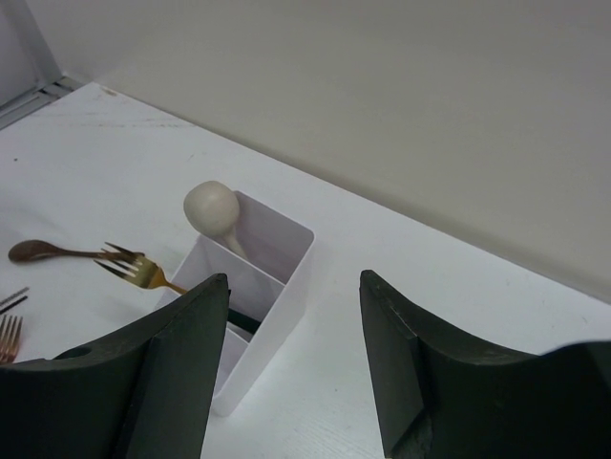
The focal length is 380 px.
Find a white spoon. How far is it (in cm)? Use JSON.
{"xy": [211, 205], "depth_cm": 31.3}
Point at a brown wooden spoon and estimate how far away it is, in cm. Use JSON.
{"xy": [29, 251], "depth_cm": 44.2}
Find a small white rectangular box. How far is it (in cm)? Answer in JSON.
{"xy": [268, 284], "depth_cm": 32.5}
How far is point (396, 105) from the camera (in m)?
0.42
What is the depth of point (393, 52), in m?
0.38
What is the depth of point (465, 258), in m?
0.48
